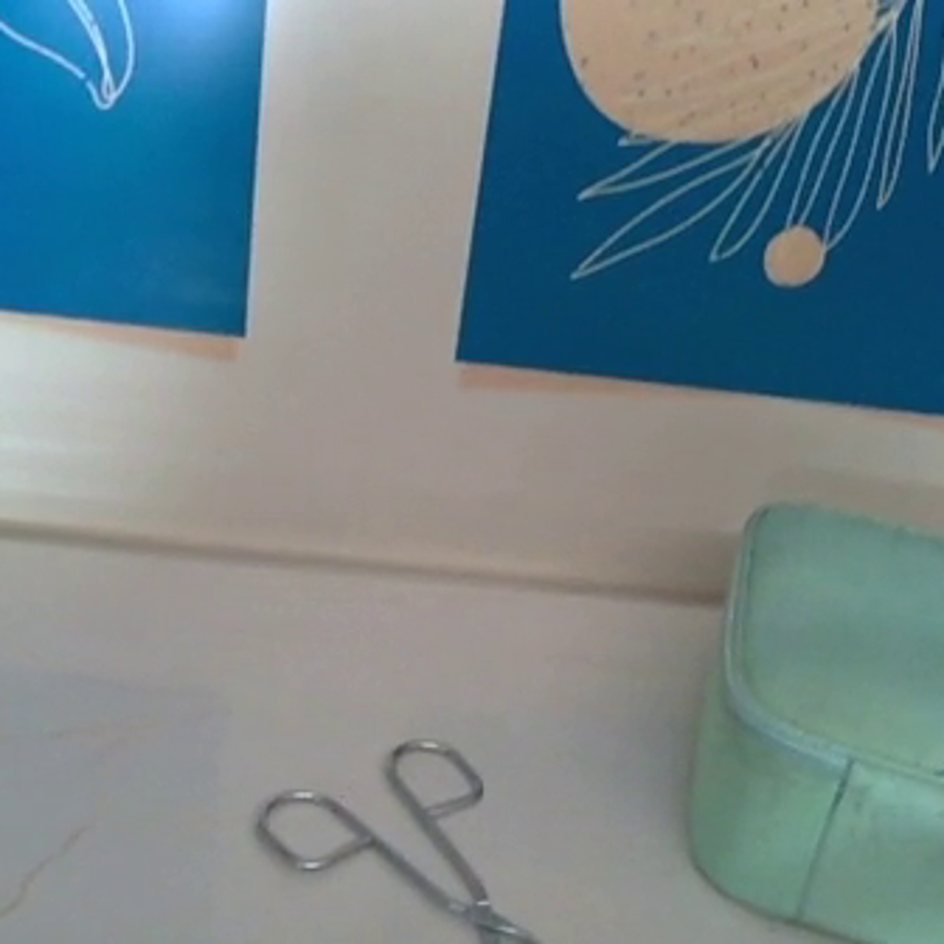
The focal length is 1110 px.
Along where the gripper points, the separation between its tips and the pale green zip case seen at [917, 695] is 30.2 centimeters.
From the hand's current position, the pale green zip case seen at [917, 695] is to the right.
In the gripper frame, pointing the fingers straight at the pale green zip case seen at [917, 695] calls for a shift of 17.9 centimeters right and 23.2 centimeters down.
